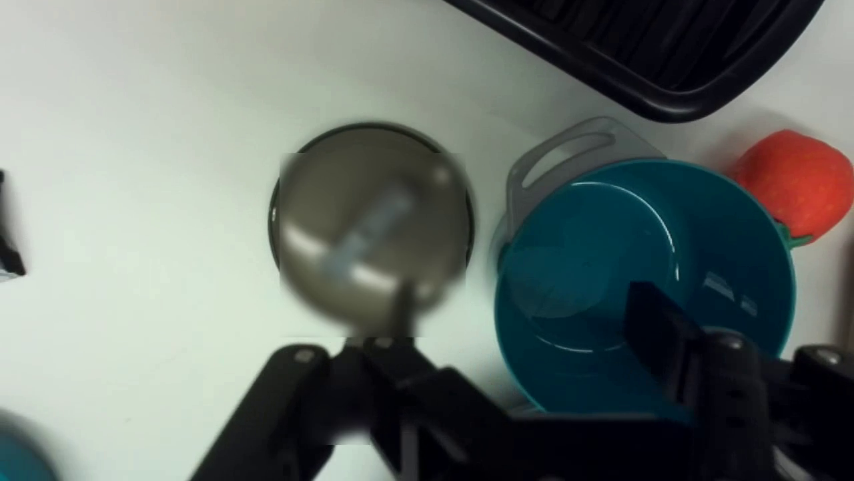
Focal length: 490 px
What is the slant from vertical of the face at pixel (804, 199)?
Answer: 77°
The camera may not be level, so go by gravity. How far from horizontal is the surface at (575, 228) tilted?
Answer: 2°
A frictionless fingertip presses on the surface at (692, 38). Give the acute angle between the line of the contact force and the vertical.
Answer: 1°
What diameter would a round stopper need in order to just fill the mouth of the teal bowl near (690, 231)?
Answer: 11.1 centimeters
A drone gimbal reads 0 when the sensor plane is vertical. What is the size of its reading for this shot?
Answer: 80°
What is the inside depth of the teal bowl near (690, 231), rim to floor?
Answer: 7.6 centimeters
